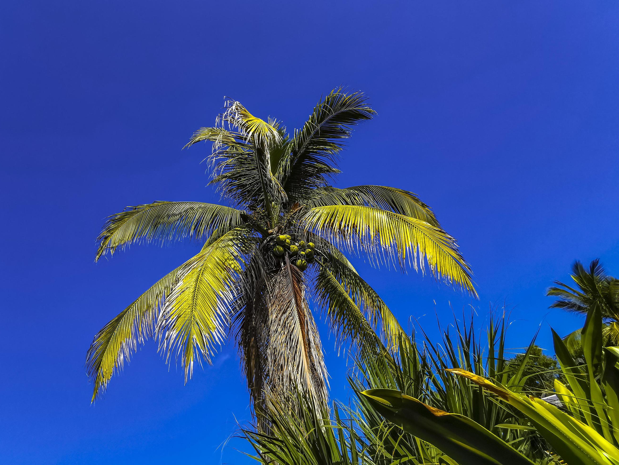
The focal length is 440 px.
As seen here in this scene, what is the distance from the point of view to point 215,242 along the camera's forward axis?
673 cm

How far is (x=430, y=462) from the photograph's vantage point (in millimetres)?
2156

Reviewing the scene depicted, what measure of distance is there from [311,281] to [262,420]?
8.78ft

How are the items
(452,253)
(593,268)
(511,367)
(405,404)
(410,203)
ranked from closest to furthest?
(405,404) < (511,367) < (452,253) < (410,203) < (593,268)

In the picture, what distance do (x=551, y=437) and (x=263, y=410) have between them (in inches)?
207

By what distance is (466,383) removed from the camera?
2462mm

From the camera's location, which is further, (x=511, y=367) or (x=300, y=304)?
(x=300, y=304)

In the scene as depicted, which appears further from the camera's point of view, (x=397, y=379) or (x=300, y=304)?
(x=300, y=304)

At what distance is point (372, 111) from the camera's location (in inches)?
323

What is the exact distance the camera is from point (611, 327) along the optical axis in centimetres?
1593

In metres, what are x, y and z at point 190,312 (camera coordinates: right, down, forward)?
(-1.44, 0.96, 5.31)

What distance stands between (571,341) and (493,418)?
15.8m

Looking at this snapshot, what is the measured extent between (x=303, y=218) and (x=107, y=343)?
3542mm

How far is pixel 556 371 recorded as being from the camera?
65.2 inches

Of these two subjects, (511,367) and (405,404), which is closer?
(405,404)

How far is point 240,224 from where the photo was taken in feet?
25.8

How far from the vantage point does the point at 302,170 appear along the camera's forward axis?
8.66 meters

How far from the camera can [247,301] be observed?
24.6 feet

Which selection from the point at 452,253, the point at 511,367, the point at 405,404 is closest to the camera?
the point at 405,404

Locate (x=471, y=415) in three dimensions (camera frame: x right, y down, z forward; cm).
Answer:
(88, 100, 246)

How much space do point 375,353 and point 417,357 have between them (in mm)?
528

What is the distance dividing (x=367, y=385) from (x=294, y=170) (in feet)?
19.7

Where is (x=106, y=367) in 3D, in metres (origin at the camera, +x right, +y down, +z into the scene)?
(-3.00, 1.99, 6.46)
